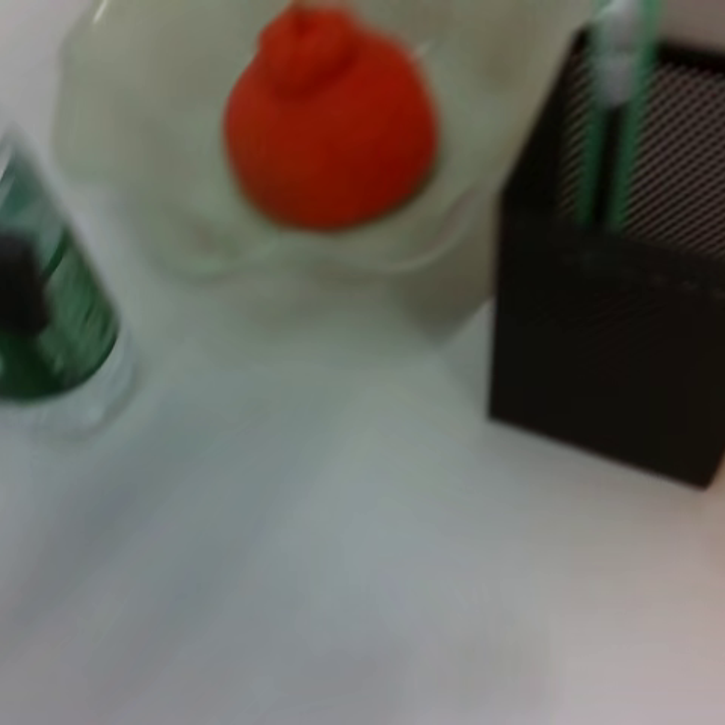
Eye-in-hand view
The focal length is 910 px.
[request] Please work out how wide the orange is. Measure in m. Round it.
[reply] 0.08
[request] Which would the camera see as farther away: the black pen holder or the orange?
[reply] orange
